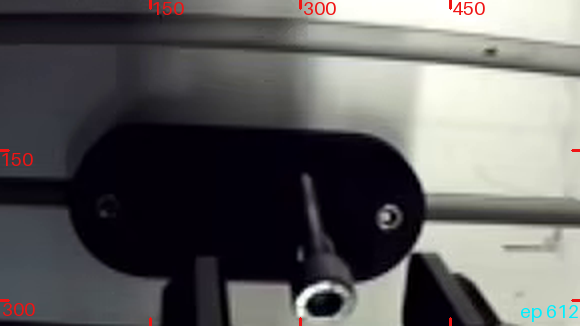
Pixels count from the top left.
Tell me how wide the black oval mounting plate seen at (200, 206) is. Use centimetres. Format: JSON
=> {"estimate_cm": 4.4}
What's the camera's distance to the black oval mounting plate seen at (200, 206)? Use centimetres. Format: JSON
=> {"estimate_cm": 21.8}
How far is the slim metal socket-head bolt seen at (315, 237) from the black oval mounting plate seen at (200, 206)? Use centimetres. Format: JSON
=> {"estimate_cm": 3.7}
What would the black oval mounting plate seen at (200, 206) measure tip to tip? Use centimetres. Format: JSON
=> {"estimate_cm": 10.3}
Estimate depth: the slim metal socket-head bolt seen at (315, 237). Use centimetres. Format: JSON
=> {"estimate_cm": 19.7}
